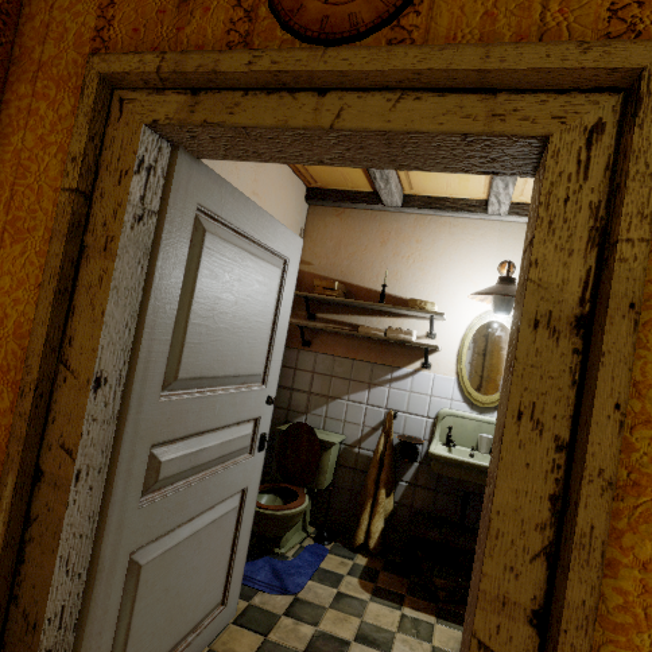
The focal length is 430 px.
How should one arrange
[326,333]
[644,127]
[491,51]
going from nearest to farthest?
[644,127] < [491,51] < [326,333]

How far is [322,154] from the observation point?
1255 mm

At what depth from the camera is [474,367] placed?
342 centimetres

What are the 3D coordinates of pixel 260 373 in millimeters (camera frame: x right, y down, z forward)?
(-326, 242, 2201)

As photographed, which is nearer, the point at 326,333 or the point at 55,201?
the point at 55,201

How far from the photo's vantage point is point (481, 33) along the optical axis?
1011mm

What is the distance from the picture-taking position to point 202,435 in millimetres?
1827

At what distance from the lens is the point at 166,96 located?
1.27 metres

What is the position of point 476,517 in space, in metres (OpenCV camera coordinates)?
(1.19, 1.51, 3.36)

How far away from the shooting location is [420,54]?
1.00m

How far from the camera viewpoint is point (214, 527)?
6.59ft

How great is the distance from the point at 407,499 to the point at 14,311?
308cm

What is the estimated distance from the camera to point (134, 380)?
1372 millimetres

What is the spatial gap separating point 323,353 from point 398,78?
2.95 meters

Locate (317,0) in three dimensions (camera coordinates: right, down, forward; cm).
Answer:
(-2, -87, 115)

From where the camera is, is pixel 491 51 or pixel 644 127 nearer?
pixel 644 127

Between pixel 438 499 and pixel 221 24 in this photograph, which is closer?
pixel 221 24

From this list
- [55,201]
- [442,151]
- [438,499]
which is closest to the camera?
[442,151]

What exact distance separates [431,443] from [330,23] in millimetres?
2855

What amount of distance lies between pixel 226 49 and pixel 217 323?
3.13ft

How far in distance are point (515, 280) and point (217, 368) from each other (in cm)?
232

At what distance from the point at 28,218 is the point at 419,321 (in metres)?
2.83

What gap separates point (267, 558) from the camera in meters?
3.06
